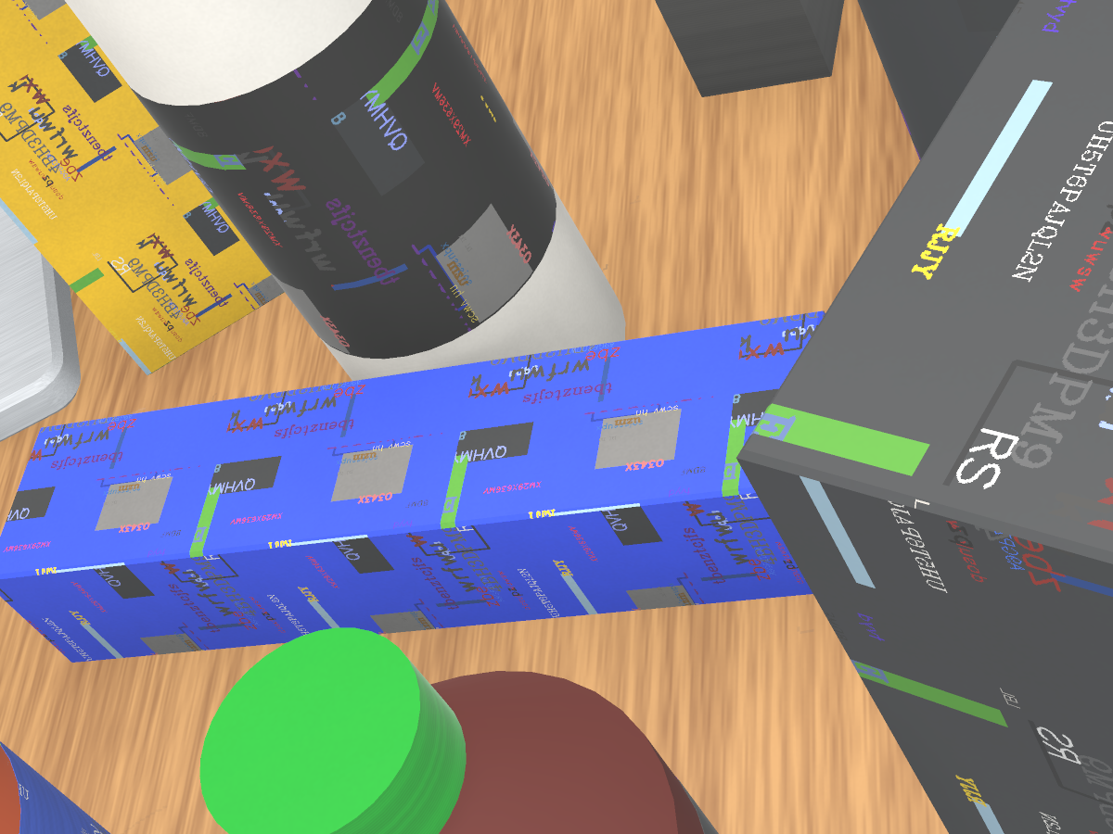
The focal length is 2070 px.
The camera's distance to the surface at (303, 347) is greater than its distance to the box at (410, 500) by 10 centimetres.
The surface at (305, 443) lies at roughly 43 centimetres from the camera.
From the camera, the surface at (606, 52) is more distant than the surface at (711, 696) by 13 centimetres.
Between the surface at (192, 4) and the surface at (241, 425), the nearer to the camera turns out to be the surface at (192, 4).
The distance from the camera to the surface at (209, 560) is 42 centimetres.
The estimated distance from the box at (410, 500) to the surface at (305, 443) is 3 centimetres.
